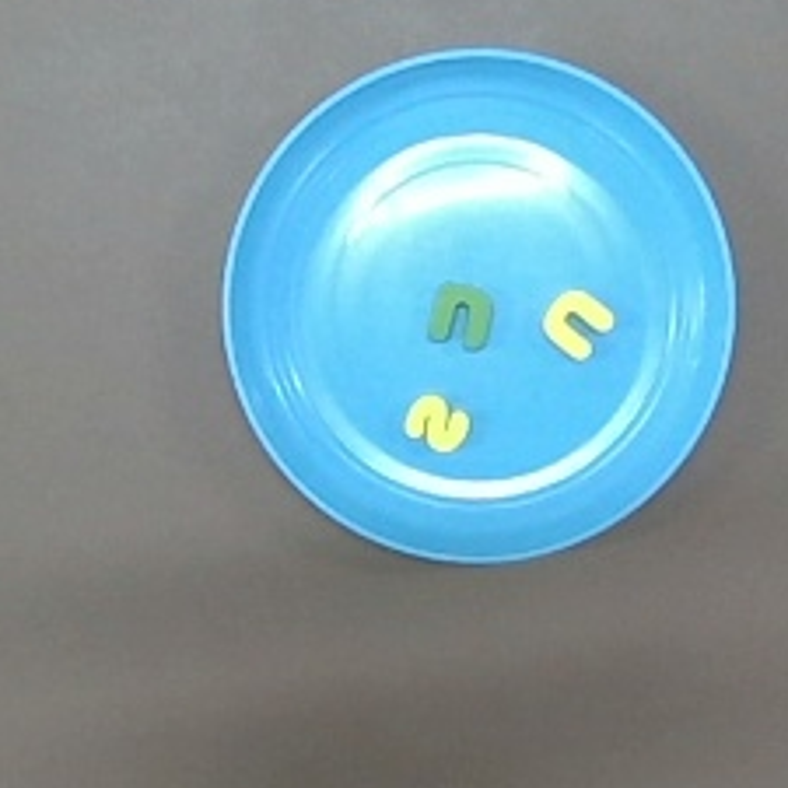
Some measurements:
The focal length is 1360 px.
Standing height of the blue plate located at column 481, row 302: 2.1 centimeters
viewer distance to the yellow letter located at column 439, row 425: 54.5 centimeters
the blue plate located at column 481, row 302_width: 19.6 centimeters
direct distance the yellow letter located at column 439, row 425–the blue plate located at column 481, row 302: 5.1 centimeters
